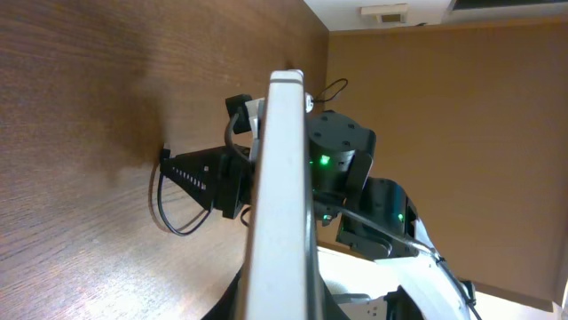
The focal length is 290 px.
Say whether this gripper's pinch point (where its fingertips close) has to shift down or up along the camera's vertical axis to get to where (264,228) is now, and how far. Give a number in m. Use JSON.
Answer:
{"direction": "up", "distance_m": 0.017}

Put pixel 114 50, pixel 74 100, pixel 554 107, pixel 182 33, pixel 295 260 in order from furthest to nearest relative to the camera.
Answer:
pixel 554 107 > pixel 182 33 > pixel 114 50 > pixel 74 100 > pixel 295 260

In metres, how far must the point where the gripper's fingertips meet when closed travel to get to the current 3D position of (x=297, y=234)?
0.029

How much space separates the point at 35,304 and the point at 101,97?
0.190m

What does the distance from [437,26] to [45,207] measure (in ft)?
3.521

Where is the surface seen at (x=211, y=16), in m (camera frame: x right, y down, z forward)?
(-0.106, -0.210, 0.419)

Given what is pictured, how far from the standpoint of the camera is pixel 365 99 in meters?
1.033

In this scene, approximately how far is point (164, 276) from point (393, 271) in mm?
295

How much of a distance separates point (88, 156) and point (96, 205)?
50mm

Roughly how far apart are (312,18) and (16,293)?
876 millimetres

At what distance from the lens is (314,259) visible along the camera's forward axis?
0.070 m

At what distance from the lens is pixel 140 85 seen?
0.319 metres

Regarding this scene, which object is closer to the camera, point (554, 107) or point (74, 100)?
point (74, 100)

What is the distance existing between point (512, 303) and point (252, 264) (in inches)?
48.20

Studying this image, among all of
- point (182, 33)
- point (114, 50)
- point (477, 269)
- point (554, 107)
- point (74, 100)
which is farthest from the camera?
point (477, 269)

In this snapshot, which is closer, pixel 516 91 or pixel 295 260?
pixel 295 260

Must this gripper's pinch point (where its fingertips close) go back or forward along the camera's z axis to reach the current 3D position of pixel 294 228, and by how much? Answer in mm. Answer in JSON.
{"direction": "back", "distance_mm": 23}

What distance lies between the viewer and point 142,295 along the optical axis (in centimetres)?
35.3

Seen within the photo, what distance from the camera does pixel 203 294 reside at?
0.481 metres

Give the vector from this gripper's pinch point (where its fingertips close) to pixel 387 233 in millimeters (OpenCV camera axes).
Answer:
(103, 38, 190)

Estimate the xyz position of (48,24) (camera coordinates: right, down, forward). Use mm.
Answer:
(-191, -110, 230)

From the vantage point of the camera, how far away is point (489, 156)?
0.892 metres

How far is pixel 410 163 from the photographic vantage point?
991 mm

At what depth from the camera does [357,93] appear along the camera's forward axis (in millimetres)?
1044

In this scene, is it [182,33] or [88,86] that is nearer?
[88,86]

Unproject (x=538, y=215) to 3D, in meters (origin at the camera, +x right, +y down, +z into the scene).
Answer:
(0.765, 0.166, 0.859)

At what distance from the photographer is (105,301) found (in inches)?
12.02
